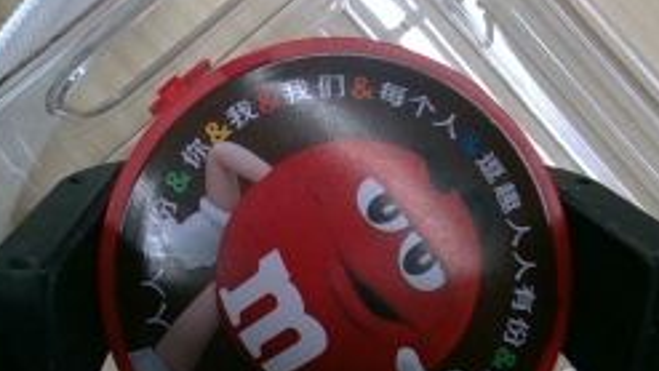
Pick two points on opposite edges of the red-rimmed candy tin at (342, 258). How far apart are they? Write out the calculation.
Physical size ≈ 5.4 cm
Endpoints: (102, 258), (566, 258)
Size in the image = 566 - 102 = 464 px
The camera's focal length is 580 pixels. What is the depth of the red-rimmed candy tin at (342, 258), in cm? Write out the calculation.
Distance from the camera = focal length * physical size / size in the image = 580 * 5.4 / 464 = 6.8 cm
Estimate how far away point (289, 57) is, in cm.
6.8
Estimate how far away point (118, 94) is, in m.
0.16
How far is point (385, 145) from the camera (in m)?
0.07
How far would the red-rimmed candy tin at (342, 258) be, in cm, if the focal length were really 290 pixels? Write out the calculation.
Distance from the camera = focal length * physical size / size in the image = 290 * 5.4 / 464 = 3.4 cm
